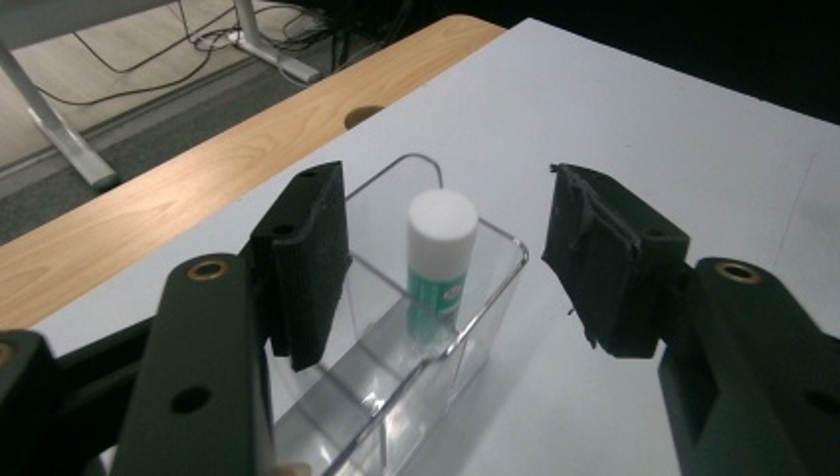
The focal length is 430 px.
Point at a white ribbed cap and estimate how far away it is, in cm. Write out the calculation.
Pixel: (442, 211)
Edge pixels: (443, 191), (443, 278)
Apparent span = 278 - 191 = 87 px
Physical span ~ 3.3 cm
Depth = focal length * physical span / apparent span = 430 * 3.3 / 87 = 16.3 cm
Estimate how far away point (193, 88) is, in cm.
151.2
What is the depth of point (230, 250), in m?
0.27
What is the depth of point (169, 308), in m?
0.07
